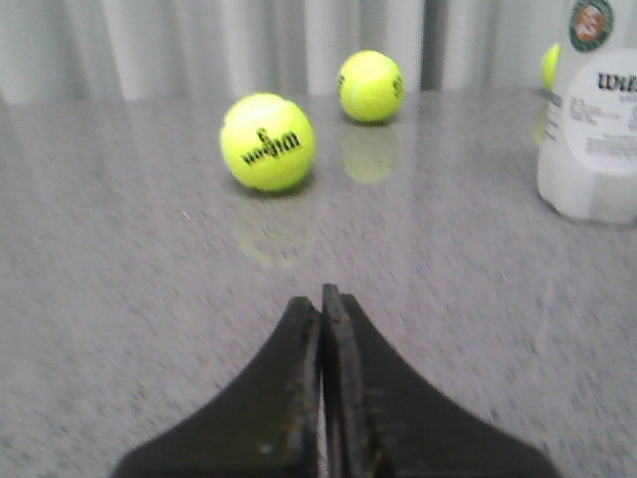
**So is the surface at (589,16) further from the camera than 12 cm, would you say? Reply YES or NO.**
YES

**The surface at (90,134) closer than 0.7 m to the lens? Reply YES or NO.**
YES

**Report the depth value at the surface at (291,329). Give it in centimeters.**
10 cm

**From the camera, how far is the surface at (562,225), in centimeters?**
31 cm

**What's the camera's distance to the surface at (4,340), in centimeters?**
23 cm

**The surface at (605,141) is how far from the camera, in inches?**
11 in

